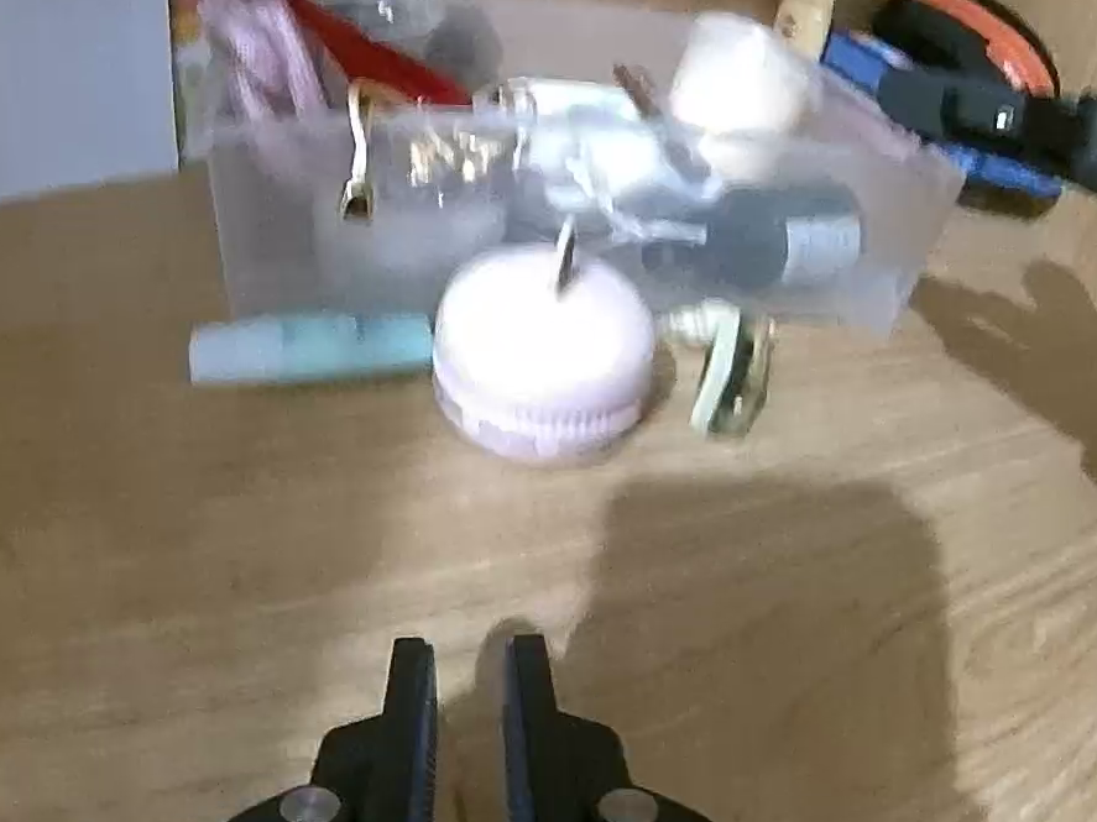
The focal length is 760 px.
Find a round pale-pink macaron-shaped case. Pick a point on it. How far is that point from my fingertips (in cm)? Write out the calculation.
Where the fingertips would meet: at (473, 666), depth ≈ 13.1 cm
Round pale-pink macaron-shaped case: at (544, 356), depth ≈ 18.4 cm
Forward = object depth − fingertip depth = 18.4 − 13.1 = 5.3 cm
Right of the fingertips ≈ 1.7 cm
Down from the fingertips ≈ -6.2 cm
Distance = √(forward² + right² + down²) = √(5.3² + 1.7² + (-6.2)²) = 8.3 cm
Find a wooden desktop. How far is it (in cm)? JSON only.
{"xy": [179, 560], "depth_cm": 17.1}
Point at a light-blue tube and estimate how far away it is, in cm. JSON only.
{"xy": [309, 346], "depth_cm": 21.0}
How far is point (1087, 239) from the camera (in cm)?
37.8
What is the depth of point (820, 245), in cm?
24.3
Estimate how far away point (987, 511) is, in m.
0.21
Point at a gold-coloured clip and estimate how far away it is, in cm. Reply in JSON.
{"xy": [732, 381], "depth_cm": 21.1}
